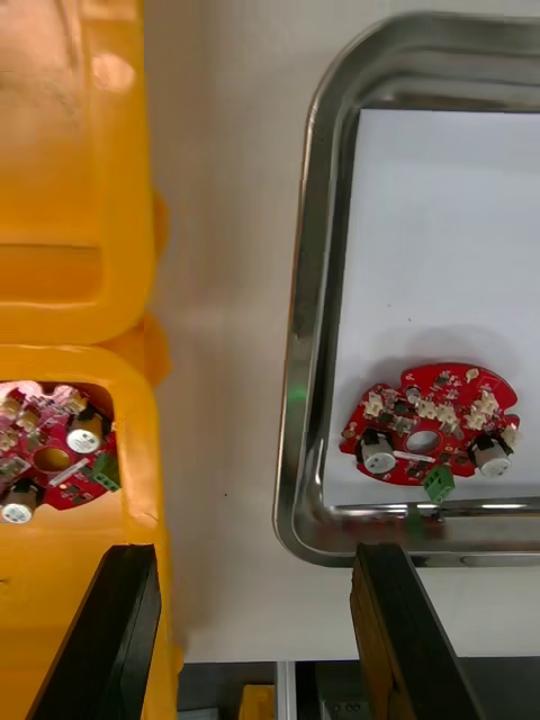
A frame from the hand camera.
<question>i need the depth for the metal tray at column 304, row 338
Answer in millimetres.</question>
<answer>About 190 millimetres.</answer>
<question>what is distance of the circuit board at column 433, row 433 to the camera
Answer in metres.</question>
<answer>About 0.243 metres.</answer>
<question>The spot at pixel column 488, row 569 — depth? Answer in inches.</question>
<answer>About 12.0 inches.</answer>
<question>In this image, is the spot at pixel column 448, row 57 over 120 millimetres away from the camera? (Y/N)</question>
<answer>Y.</answer>
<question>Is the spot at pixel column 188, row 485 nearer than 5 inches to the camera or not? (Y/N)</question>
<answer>N.</answer>
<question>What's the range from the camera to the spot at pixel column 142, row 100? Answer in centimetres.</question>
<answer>About 12.1 centimetres.</answer>
